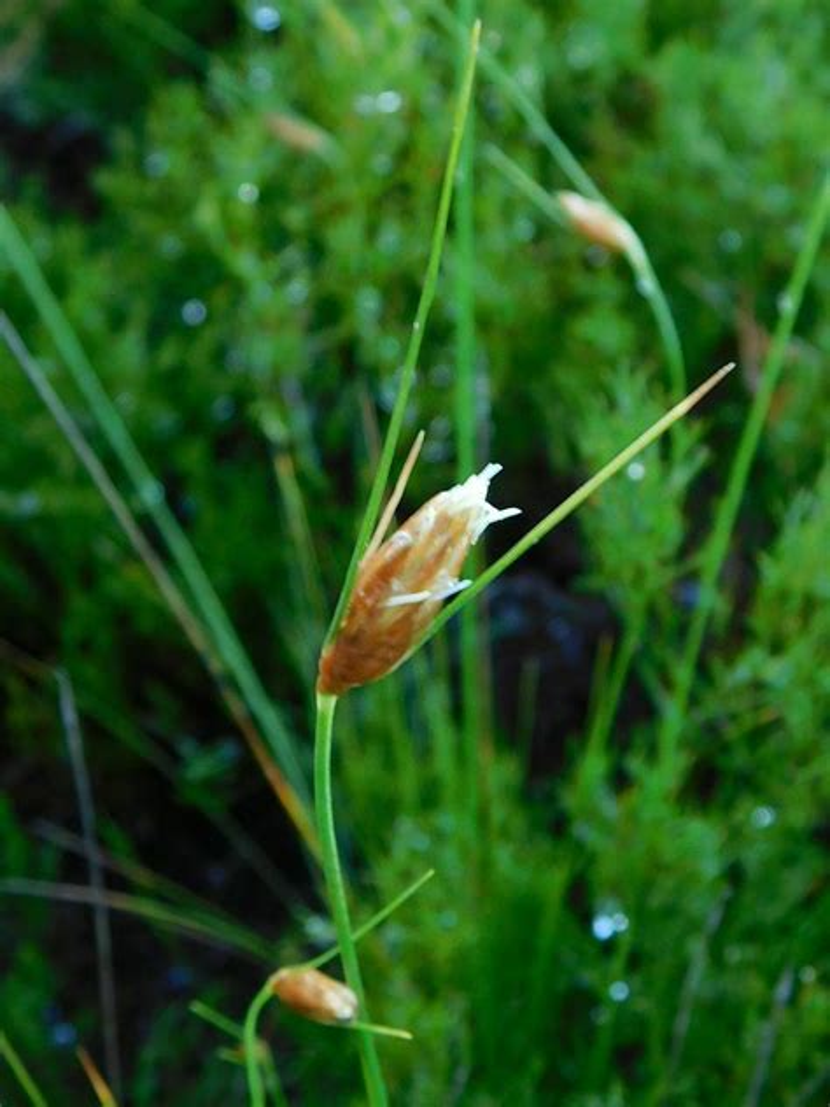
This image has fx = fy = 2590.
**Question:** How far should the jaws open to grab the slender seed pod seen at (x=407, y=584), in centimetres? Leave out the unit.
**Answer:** 0.5

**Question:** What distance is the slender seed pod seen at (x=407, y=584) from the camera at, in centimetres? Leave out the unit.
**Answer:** 13.5

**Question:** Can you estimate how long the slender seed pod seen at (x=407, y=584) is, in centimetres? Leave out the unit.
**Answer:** 1.5

